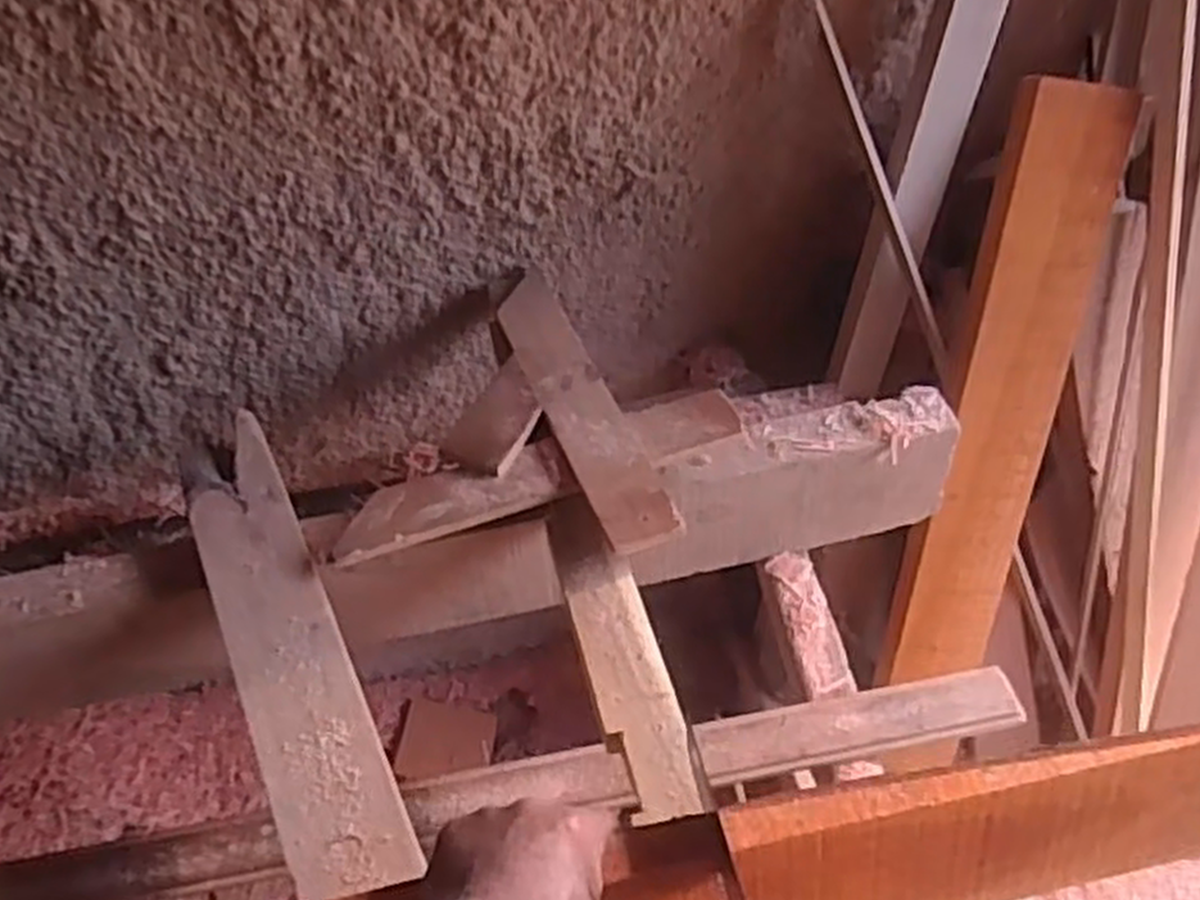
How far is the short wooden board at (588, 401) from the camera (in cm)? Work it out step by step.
Edges: (515, 282), (653, 544)
Actual size ≈ 27.2 cm
Apparent size = √((653 − 515)² + (544 − 282)²) = 296 px
Focal length ≈ 990 px
Depth = focal length × actual size / apparent size = 990 × 27.2 / 296 = 91.0 cm
